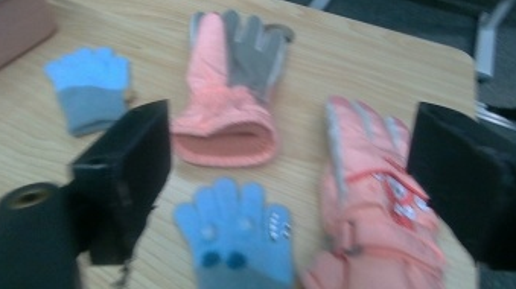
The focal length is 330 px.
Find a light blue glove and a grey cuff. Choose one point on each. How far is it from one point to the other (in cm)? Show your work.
Light blue glove: pixel (87, 73), depth ≈ 36.5 cm
Grey cuff: pixel (92, 105), depth ≈ 32.8 cm
Difference across the image ≈ 4.3 cm
Depth difference = 36.5 - 32.8 = 3.7 cm
Distance = √(difference across the image² + depth difference²) = √(4.3² + 3.7²) = 5.7 cm
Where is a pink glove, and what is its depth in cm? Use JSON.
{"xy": [224, 133], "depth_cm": 28.5}
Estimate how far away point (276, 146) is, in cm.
28.8
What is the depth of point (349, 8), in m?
1.589
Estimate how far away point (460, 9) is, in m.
1.624
